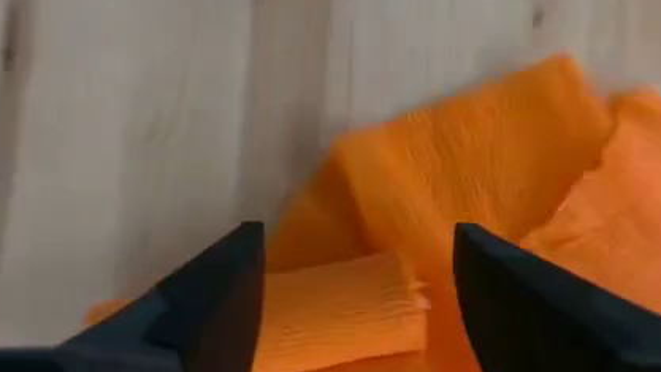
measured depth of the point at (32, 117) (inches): 6.9
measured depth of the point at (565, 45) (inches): 7.7
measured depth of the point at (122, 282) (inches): 7.0
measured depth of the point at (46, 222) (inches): 6.9
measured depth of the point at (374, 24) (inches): 7.4
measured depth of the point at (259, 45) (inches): 7.2
